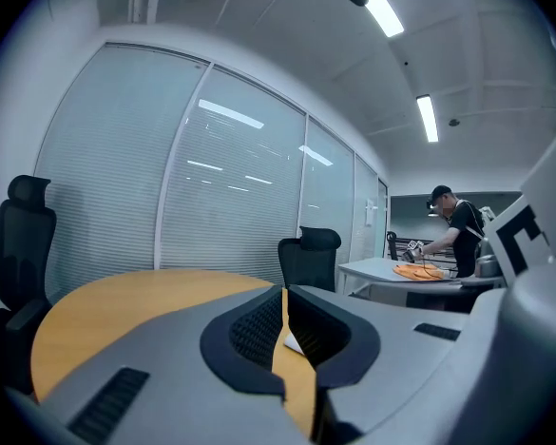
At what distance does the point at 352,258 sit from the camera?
1910 millimetres

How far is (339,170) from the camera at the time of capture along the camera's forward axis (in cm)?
164.8

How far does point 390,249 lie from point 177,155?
2.654 metres

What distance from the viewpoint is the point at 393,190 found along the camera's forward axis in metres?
2.899

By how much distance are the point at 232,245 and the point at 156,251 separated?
1.539 feet

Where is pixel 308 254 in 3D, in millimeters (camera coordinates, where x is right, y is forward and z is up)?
(201, 926, -213)

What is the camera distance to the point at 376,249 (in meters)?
2.567

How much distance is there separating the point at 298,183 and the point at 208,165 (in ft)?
2.500

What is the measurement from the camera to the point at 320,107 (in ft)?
4.784

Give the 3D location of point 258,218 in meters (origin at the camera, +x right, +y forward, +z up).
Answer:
(-0.140, 1.046, 0.031)

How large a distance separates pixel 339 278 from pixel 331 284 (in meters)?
0.357

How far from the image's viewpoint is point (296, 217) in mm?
1247

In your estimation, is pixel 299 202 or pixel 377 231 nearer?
pixel 299 202

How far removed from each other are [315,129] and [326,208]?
35.08 inches

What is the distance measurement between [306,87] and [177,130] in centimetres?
158.0

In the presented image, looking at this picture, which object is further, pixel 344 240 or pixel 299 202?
pixel 344 240

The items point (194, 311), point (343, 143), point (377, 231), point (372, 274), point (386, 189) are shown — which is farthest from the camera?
point (386, 189)

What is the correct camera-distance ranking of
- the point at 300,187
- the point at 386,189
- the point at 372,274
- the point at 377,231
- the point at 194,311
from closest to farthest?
the point at 194,311 < the point at 372,274 < the point at 300,187 < the point at 377,231 < the point at 386,189

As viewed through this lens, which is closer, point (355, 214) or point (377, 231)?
point (355, 214)

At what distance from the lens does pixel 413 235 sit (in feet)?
8.592

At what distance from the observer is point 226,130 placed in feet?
2.845

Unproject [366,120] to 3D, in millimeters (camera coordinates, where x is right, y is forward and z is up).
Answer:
(1754, 2190, 2045)

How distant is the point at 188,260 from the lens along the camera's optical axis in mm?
784
